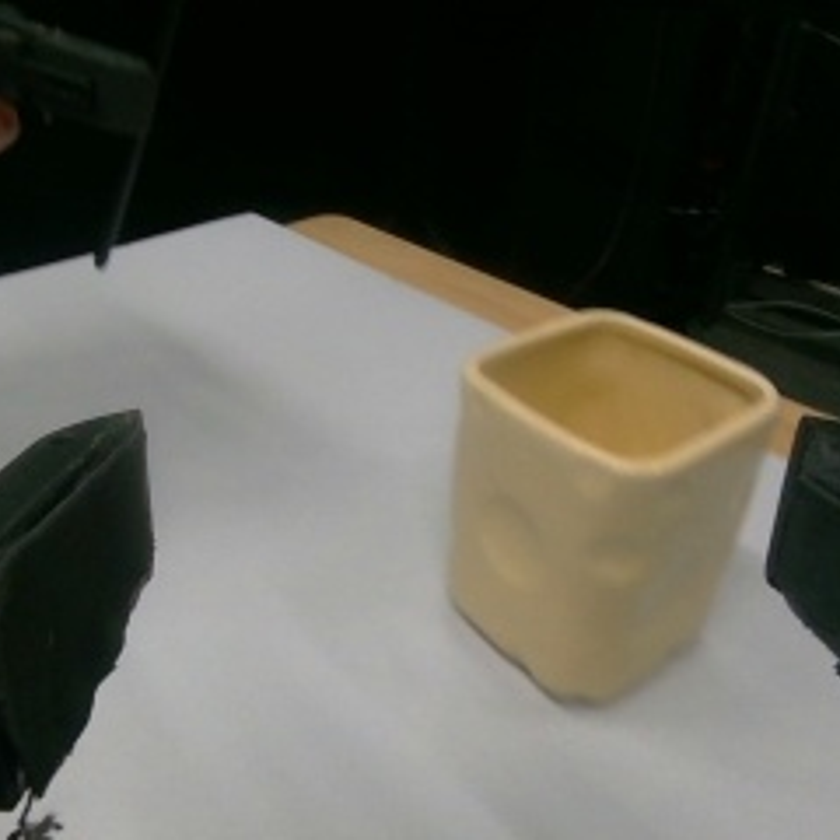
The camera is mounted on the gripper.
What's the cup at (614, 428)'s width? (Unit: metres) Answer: 0.096
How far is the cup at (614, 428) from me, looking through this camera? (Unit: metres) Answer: 0.300
